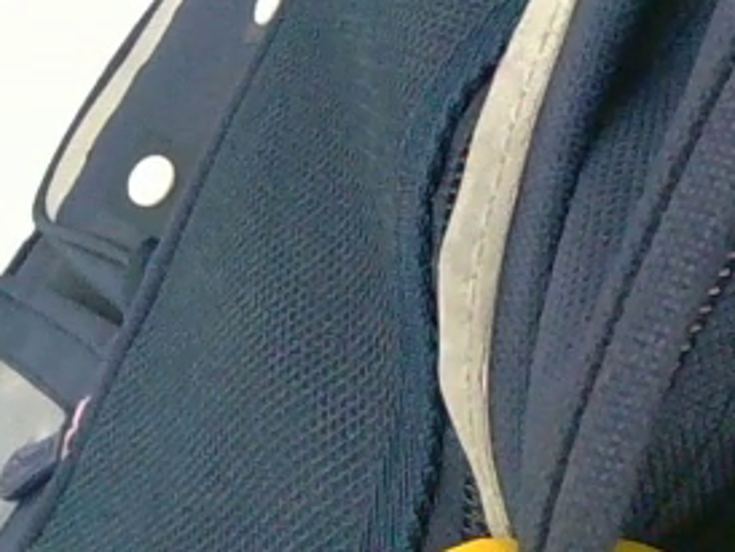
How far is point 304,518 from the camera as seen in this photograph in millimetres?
120

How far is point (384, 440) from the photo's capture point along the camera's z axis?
115mm

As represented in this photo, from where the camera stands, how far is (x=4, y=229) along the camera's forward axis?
0.468 meters

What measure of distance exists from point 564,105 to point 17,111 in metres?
0.442

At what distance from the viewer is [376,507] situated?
11.4 cm

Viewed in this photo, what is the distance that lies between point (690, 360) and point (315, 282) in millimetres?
59

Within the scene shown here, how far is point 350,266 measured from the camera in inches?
4.88

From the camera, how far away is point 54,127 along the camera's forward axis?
0.482 metres

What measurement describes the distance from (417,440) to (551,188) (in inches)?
1.41

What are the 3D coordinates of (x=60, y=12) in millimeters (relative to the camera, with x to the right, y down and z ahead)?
(-139, -122, 511)

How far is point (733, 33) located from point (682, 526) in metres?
0.042

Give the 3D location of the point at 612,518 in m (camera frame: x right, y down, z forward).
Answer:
(0.017, 0.017, 0.070)

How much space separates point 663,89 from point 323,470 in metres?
0.058

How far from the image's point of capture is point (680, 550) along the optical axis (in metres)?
0.088

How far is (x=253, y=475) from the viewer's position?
0.413 ft

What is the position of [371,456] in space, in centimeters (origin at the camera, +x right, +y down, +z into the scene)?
(0.1, 2.0, 11.6)

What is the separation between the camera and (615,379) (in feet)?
0.230
